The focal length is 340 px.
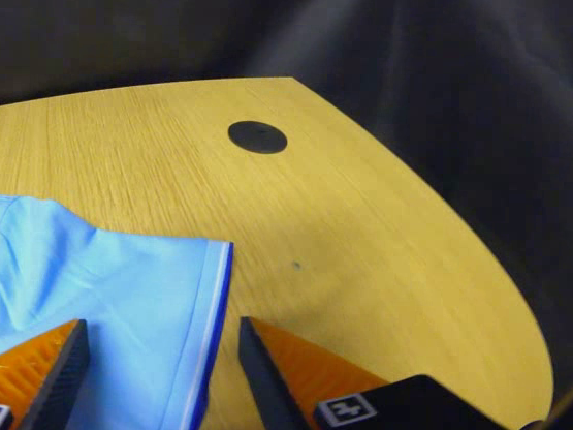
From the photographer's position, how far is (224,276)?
0.167 metres

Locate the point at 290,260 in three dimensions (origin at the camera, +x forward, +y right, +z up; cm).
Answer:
(19.9, 0.3, -3.1)

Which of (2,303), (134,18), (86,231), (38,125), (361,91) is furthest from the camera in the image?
(361,91)

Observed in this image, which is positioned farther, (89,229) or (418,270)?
(418,270)

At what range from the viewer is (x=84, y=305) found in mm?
134

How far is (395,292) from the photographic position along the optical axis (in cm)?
20.6

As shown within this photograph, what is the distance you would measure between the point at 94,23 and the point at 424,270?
0.390m

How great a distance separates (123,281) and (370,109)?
66.0 centimetres

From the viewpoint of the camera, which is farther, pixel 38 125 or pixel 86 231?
pixel 38 125

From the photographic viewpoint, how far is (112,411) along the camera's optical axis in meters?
0.102

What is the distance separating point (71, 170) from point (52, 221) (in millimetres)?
67

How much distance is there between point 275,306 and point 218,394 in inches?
2.41

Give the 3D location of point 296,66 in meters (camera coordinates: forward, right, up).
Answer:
(0.475, 0.033, 0.257)

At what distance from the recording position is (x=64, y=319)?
4.91 inches

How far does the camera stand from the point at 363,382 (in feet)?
0.327

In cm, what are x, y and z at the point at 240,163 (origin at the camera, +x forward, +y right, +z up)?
(25.4, -3.6, 4.5)

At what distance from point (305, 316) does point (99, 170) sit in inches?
7.02

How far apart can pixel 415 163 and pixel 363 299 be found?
0.629 meters

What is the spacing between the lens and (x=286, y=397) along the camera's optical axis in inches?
3.59

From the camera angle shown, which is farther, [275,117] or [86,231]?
[275,117]

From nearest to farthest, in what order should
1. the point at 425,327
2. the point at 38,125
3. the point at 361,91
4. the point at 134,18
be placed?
the point at 425,327 → the point at 38,125 → the point at 134,18 → the point at 361,91

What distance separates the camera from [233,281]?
0.579 ft

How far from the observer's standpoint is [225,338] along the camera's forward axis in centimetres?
15.2
